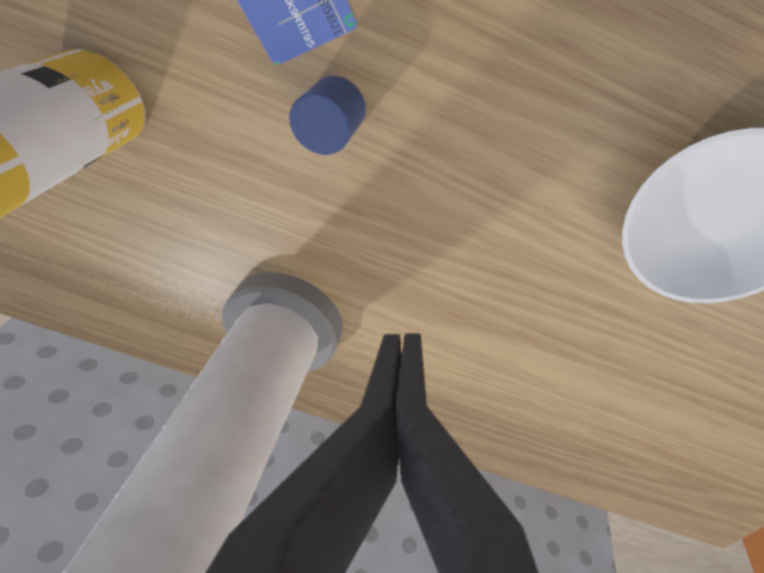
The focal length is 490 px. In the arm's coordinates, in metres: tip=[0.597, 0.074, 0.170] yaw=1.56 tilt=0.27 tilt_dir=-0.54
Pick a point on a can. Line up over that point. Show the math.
Can: at (29, 134)
Spot straight below the gripper: (465, 123)
Offset right in the image ~ -0.192 m
Offset up in the image ~ 0.017 m, ignoring height (the point only appears below the landing spot because of the viewpoint)
Image right, in the arm's axes = (cos(yaw), sin(yaw)) = (cos(1.56), sin(1.56)) = (0.011, 1.000)
Image up, in the arm's axes = (-sin(yaw), cos(yaw)) = (-1.000, 0.011)
Move = offset right * image right + offset up * image up = -0.192 * (0.011, 1.000) + 0.017 * (-1.000, 0.011) = (-0.019, -0.192) m
Goal = tip + move = (0.597, 0.074) + (-0.019, -0.192) = (0.578, -0.118) m
Distance to move = sqrt((-0.019)**2 + (-0.192)**2) = 0.193 m
Lined up already (within 0.02 m)? 0.193 >= 0.02, so no
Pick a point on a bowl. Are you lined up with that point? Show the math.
Bowl: at (732, 215)
Spot straight below the gripper: (465, 123)
Offset right in the image ~ 0.160 m
Offset up in the image ~ -0.048 m
Image right, in the arm's axes = (cos(yaw), sin(yaw)) = (cos(1.56), sin(1.56)) = (0.011, 1.000)
Image up, in the arm's axes = (-sin(yaw), cos(yaw)) = (-1.000, 0.011)
Move = offset right * image right + offset up * image up = 0.160 * (0.011, 1.000) + (-0.048) * (-1.000, 0.011) = (0.050, 0.159) m
Goal = tip + move = (0.597, 0.074) + (0.050, 0.159) = (0.647, 0.233) m
Distance to move = sqrt(0.050**2 + 0.159**2) = 0.167 m
Lined up (within 0.02 m)? 0.167 >= 0.02, so no
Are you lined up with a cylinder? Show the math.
Cylinder: at (327, 115)
Spot straight below the gripper: (465, 123)
Offset right in the image ~ -0.068 m
Offset up in the image ~ 0.014 m
Image right, in the arm's axes = (cos(yaw), sin(yaw)) = (cos(1.56), sin(1.56)) = (0.011, 1.000)
Image up, in the arm's axes = (-sin(yaw), cos(yaw)) = (-1.000, 0.011)
Move = offset right * image right + offset up * image up = -0.068 * (0.011, 1.000) + 0.014 * (-1.000, 0.011) = (-0.015, -0.068) m
Goal = tip + move = (0.597, 0.074) + (-0.015, -0.068) = (0.582, 0.006) m
Distance to move = sqrt((-0.015)**2 + (-0.068)**2) = 0.070 m
Lined up (within 0.02 m)? 0.070 >= 0.02, so no
